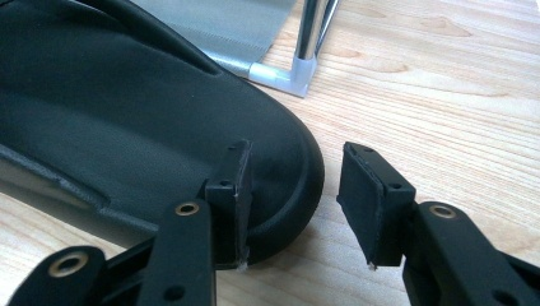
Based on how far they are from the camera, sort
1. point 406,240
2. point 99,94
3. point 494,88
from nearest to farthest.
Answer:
point 406,240
point 99,94
point 494,88

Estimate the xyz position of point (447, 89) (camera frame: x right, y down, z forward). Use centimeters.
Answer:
(11.6, -4.1, 17.9)

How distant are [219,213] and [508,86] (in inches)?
8.48

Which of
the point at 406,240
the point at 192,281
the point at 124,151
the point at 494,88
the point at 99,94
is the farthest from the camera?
the point at 494,88

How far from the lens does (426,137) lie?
0.514 ft

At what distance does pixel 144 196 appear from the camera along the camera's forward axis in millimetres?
103

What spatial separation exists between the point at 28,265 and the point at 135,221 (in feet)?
0.199

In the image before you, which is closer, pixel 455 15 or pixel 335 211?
pixel 335 211

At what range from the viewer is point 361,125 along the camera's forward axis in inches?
6.22

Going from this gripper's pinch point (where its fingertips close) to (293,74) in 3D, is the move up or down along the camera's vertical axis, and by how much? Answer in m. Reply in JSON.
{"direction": "up", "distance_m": 0.050}

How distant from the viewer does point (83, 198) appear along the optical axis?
9.1cm

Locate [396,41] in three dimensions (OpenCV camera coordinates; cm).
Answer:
(9.4, -8.2, 20.3)

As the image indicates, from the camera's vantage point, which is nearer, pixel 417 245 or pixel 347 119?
pixel 417 245

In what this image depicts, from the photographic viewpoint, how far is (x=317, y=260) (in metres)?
0.118

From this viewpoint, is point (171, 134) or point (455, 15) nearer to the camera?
point (171, 134)

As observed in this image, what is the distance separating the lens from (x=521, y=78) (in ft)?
0.622

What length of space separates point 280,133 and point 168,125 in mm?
55

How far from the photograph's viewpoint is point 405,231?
0.072 m

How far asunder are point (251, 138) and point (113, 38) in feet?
0.383

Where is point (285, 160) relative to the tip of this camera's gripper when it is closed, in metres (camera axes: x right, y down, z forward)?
(-0.002, -0.003, 0.006)

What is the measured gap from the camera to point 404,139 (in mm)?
155

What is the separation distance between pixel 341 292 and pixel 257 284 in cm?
3.4

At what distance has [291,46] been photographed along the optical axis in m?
0.191

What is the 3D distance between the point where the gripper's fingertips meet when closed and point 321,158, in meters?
0.019

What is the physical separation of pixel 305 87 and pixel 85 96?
118 millimetres

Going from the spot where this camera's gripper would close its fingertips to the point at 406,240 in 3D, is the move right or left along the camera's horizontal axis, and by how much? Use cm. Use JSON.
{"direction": "right", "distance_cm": 2.7}

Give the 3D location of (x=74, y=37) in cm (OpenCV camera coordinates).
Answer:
(-11.9, -7.0, 16.8)
